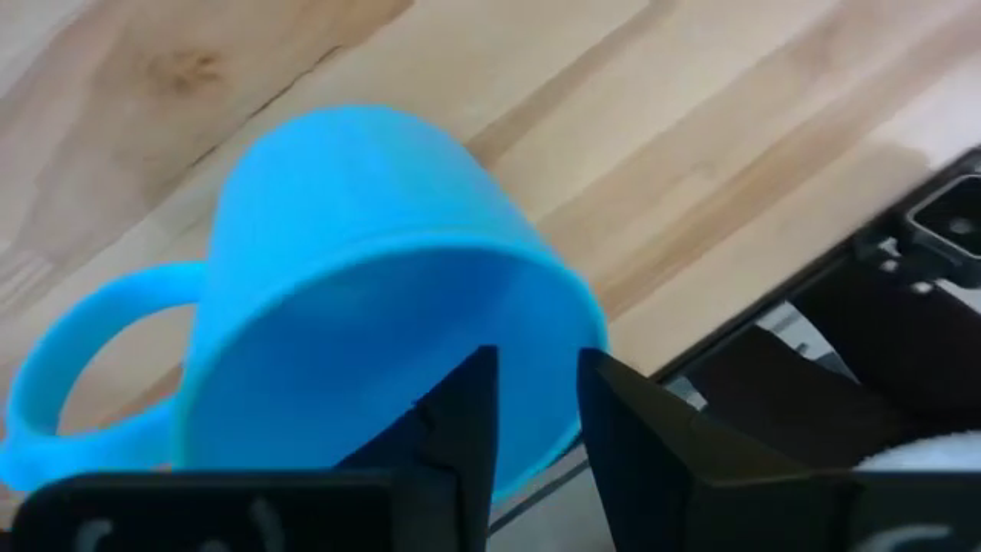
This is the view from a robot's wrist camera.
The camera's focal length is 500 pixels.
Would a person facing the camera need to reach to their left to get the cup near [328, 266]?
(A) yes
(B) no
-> (B) no
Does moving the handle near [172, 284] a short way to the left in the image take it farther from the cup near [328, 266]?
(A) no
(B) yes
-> (B) yes
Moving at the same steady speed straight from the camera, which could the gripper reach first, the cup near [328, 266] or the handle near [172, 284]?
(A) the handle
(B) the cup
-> (B) the cup
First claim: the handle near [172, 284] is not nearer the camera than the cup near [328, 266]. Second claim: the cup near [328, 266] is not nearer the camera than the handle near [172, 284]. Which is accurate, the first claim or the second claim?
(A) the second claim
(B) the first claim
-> (B) the first claim
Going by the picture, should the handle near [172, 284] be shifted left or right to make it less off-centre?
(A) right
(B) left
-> (A) right
